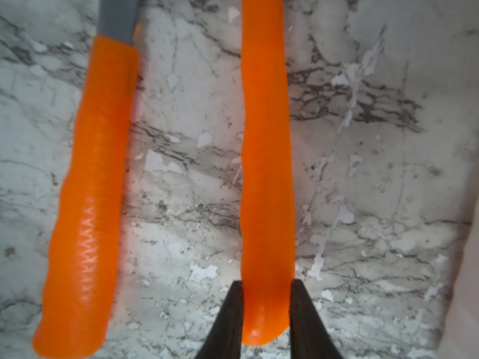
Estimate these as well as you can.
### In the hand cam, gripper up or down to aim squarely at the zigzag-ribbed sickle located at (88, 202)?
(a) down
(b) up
b

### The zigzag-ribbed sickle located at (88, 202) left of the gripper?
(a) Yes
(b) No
a

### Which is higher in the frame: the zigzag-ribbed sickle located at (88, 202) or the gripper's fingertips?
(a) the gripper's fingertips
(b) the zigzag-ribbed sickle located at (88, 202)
b

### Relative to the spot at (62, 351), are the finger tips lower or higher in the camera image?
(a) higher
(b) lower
a

